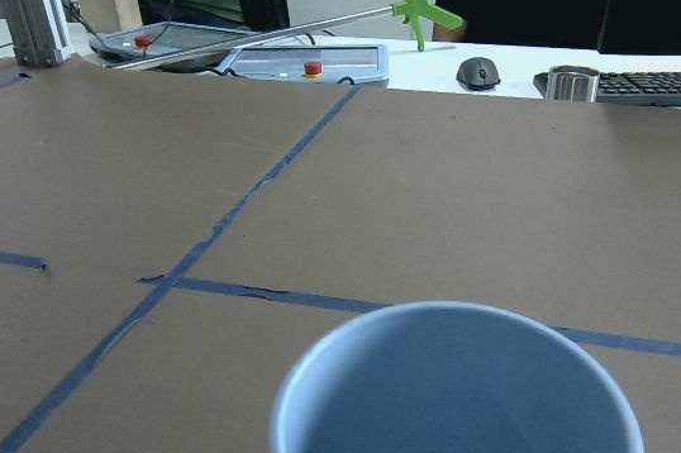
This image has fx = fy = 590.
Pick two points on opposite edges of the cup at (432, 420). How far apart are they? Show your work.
True size ≈ 7.9 cm
Edges: (271, 420), (636, 420)
Apparent size = 636 - 271 = 365 px
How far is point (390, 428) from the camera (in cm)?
17.4
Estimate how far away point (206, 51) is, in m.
1.069
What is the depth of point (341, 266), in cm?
36.3
